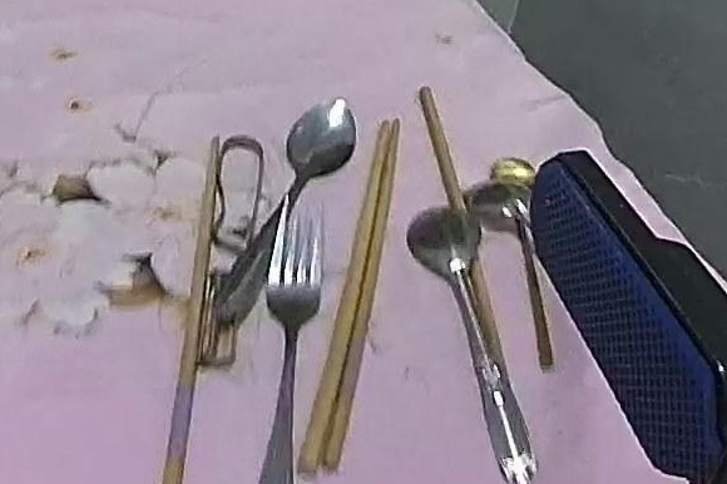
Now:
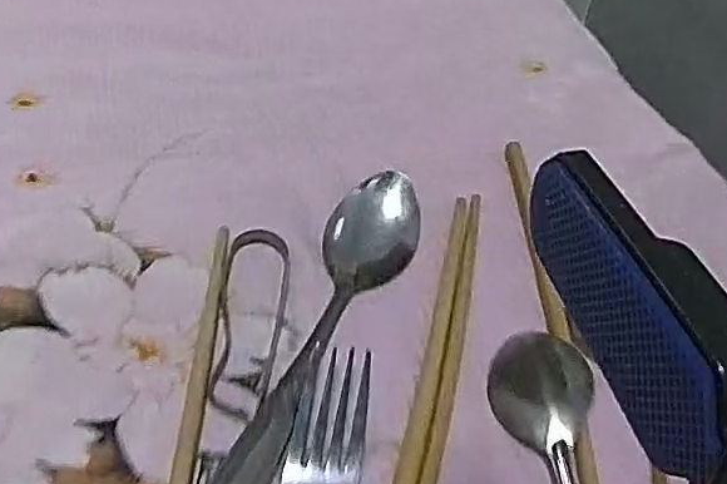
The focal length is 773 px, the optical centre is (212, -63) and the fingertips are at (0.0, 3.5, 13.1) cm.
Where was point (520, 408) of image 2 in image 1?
[432, 251]
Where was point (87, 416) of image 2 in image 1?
[128, 254]
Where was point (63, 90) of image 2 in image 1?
[89, 48]
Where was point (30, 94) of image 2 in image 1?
[66, 50]
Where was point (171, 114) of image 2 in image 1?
[172, 64]
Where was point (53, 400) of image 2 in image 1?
[103, 245]
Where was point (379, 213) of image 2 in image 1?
[325, 122]
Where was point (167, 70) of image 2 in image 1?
[166, 34]
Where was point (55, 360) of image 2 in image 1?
[102, 221]
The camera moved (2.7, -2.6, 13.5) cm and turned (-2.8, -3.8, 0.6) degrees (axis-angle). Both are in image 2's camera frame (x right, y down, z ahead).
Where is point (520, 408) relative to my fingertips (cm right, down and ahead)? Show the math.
In image 1: (432, 251)
Lens distortion: too large to triangulate
Estimated depth ≈ 21.9 cm
Right of the camera ≈ 10.8 cm
Down from the camera ≈ 16.5 cm
Offset = (right, down, depth) - fingertips = (10.8, 16.5, 21.9) - (0.0, 3.5, 13.1) = (10.8, 13.0, 8.8) cm
Would the fingertips close on that exact spot? no
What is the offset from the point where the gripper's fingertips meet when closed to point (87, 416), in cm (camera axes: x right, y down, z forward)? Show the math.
In image 1: (128, 254)
Lens distortion: too large to triangulate
Estimated depth ≈ 22.1 cm
Right of the camera ≈ -4.2 cm
Down from the camera ≈ 16.1 cm
Offset = (right, down, depth) - fingertips = (-4.2, 16.1, 22.1) - (0.0, 3.5, 13.1) = (-4.2, 12.6, 9.0) cm
Would the fingertips close on that exact spot? no
